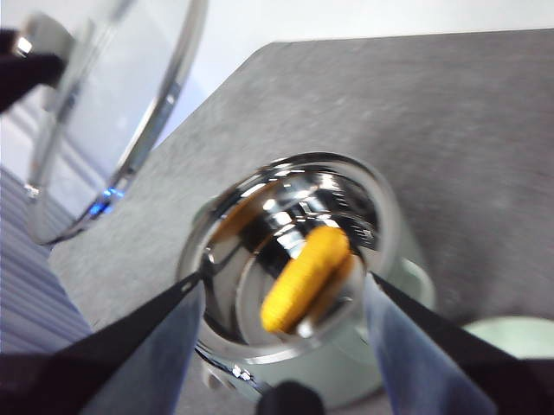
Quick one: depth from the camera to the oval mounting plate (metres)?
No oval mounting plate visible.
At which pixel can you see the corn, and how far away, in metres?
(305, 279), 0.393 meters
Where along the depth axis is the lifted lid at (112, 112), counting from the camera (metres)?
Roughly 0.256 meters.
